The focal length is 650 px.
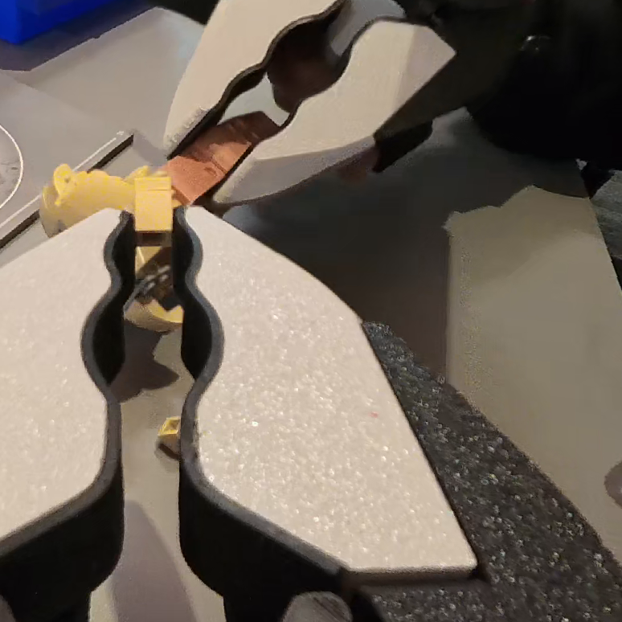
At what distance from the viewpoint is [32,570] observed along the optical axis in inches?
2.51

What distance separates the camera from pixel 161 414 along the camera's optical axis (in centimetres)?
21.0

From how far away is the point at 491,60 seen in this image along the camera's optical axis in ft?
0.748

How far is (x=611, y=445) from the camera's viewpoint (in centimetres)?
27.4

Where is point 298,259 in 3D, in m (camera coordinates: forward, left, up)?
(0.289, 0.010, 0.024)

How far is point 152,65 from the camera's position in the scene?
0.369 meters

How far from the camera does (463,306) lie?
305 mm

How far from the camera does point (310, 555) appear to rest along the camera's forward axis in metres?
0.067

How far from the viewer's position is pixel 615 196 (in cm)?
204.8

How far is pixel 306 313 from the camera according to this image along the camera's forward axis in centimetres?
9.9
